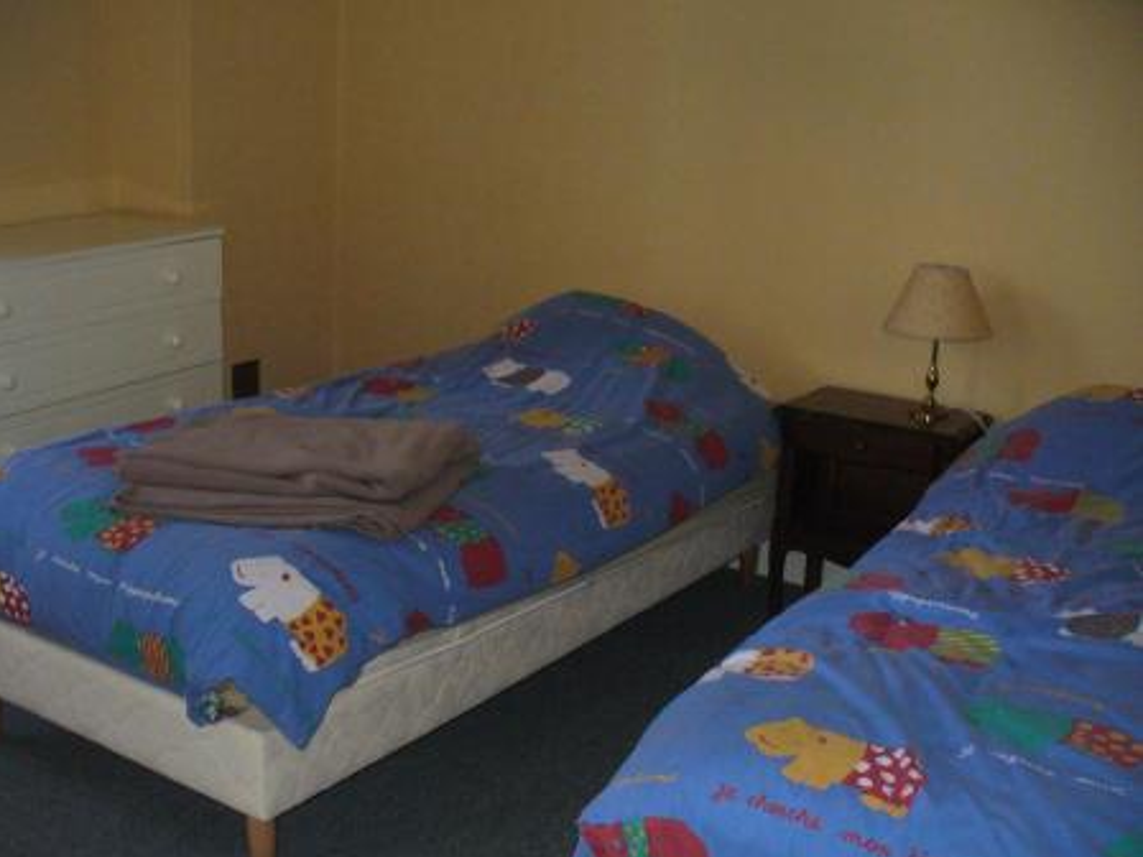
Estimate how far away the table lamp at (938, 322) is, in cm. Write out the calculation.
Opposite edges: (957, 265), (925, 423)
Actual size ≈ 38.0 cm
Size in the image = √((957 − 925)² + (423 − 265)²) = 161 px
Focal length ≈ 1440 px
Distance = focal length × actual size ÷ size in the image = 1440 × 38.0 ÷ 161 = 339.9 cm
